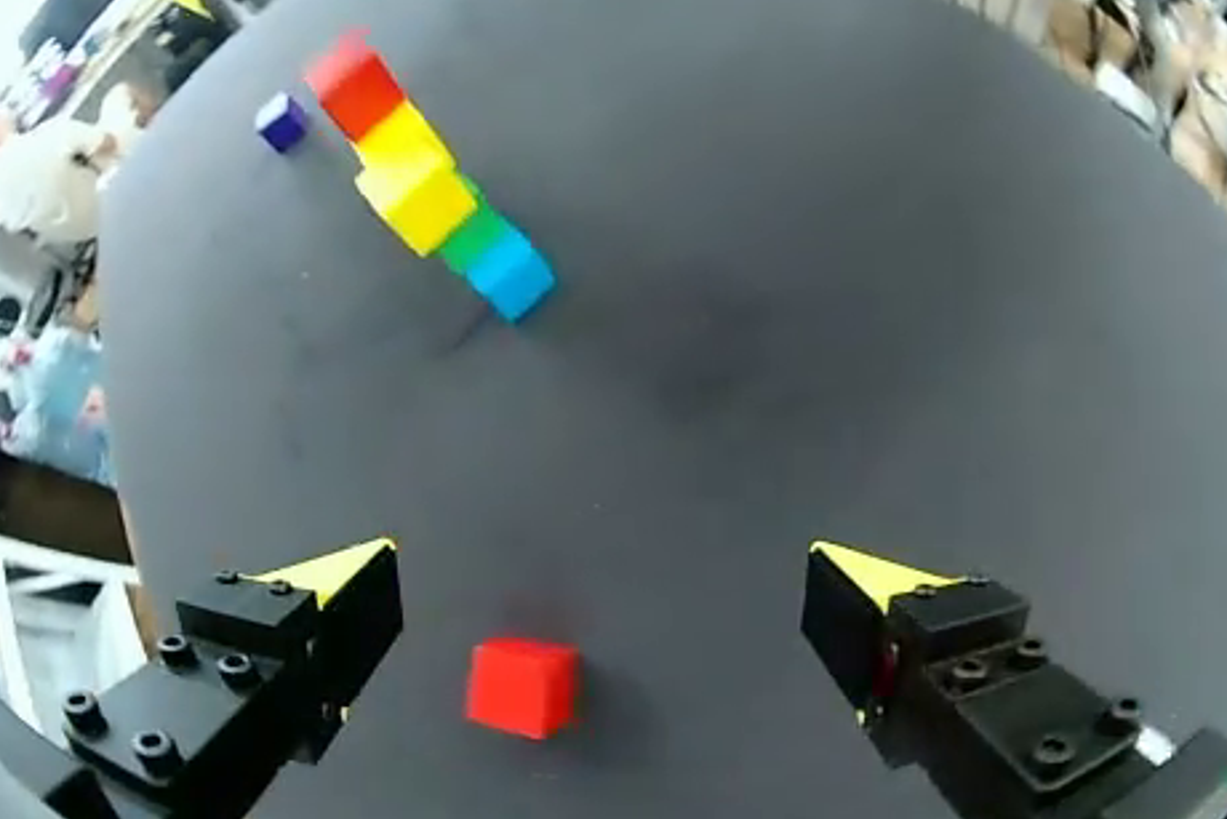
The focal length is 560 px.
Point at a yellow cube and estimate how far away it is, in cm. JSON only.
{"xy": [422, 198], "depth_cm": 19.6}
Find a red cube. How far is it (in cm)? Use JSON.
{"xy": [350, 81], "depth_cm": 19.1}
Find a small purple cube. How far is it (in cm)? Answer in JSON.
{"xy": [281, 121], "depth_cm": 36.3}
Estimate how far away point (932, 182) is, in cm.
23.2
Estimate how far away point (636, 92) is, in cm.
30.1
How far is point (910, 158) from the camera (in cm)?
24.0
